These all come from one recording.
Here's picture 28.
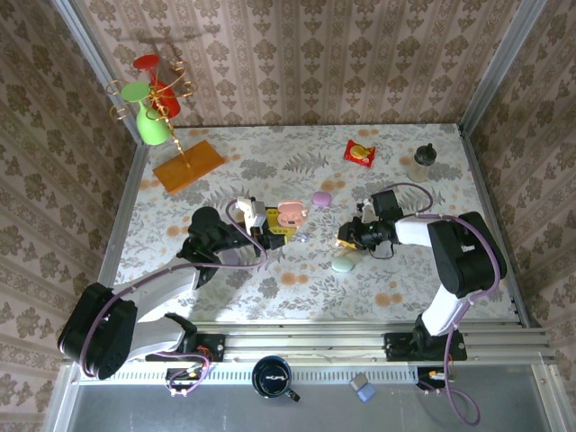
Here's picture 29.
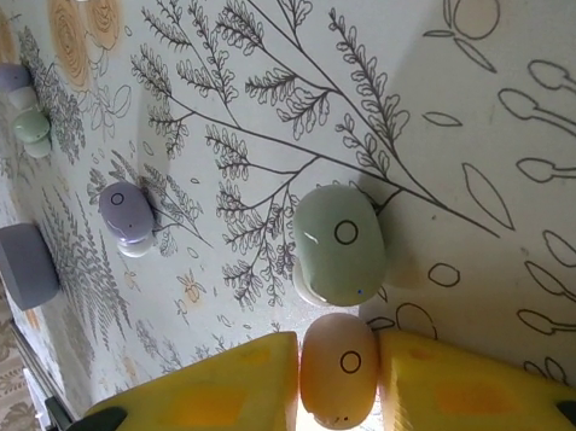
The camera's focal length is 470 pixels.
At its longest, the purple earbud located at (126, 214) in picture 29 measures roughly 3 cm.
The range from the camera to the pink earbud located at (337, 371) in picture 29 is 9 cm.
